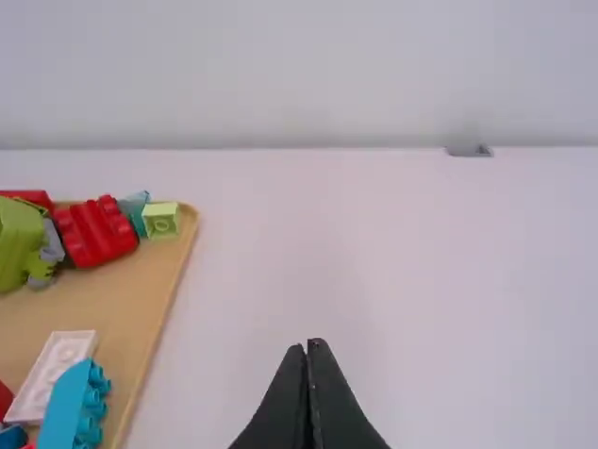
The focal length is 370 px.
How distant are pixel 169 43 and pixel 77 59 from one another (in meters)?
0.127

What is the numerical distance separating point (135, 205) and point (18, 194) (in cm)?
12.4

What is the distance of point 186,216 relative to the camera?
40.0cm

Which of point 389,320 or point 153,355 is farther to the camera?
point 389,320

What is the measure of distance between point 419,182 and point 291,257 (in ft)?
0.686

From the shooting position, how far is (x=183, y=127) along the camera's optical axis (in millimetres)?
552

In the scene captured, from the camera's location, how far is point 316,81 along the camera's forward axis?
51.4 centimetres

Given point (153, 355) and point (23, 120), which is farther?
point (23, 120)

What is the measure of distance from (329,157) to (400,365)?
1.057 ft

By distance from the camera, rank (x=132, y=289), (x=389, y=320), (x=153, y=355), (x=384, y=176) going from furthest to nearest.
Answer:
(x=384, y=176) > (x=132, y=289) > (x=389, y=320) > (x=153, y=355)

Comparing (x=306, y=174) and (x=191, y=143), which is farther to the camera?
(x=191, y=143)

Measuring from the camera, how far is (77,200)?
438mm

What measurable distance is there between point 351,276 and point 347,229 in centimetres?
6.8

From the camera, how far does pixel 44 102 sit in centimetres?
52.7

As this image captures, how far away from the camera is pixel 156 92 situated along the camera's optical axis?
0.522m

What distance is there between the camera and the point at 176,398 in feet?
0.825

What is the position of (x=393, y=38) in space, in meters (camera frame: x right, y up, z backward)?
(0.125, 0.245, -0.481)

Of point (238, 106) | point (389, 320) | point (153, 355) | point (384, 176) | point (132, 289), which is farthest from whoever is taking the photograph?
point (238, 106)

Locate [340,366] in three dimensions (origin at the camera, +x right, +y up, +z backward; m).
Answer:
(0.031, -0.104, -0.268)

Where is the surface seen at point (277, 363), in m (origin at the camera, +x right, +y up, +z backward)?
(-0.016, -0.103, -0.271)

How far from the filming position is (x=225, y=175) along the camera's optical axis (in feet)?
1.573

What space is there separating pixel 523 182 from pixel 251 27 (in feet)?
1.320

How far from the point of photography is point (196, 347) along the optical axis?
0.925ft
